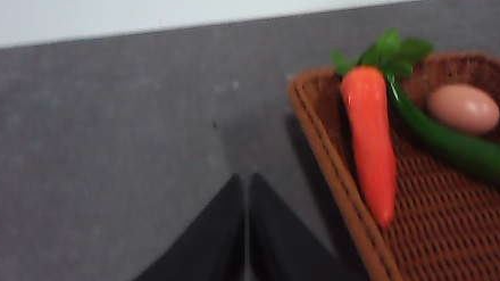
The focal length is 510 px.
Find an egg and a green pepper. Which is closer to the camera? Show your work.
Egg: at (463, 108), depth ~ 42.9 cm
Green pepper: at (477, 155), depth ~ 38.4 cm
Depths: 38.4 < 42.9
Closer: green pepper
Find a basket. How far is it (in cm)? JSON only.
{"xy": [466, 247], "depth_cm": 34.0}
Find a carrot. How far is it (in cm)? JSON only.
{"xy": [372, 138], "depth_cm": 38.9}
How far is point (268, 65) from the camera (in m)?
0.629
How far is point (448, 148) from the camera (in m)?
0.403
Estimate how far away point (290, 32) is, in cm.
71.8
